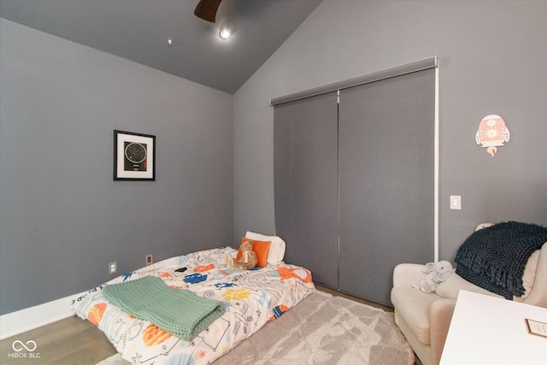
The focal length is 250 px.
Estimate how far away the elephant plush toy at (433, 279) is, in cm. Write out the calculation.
Opposite edges: (418, 289), (447, 260)
Actual size ≈ 31.7 cm
Apparent size = √((447 − 418)² + (289 − 260)²) = 41 px
Depth = focal length × actual size ÷ apparent size = 250 × 31.7 ÷ 41 = 193.3 cm
